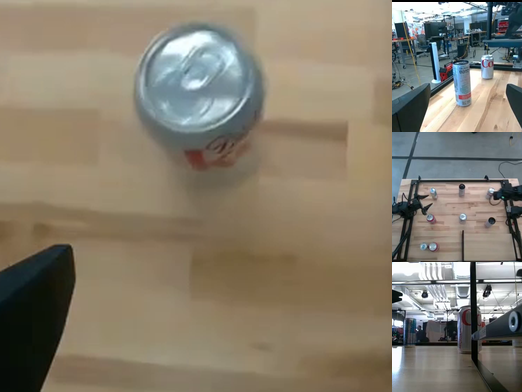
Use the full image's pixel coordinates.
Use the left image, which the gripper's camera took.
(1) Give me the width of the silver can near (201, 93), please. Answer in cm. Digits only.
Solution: 6.2
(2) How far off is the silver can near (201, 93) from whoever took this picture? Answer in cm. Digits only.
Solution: 20.8
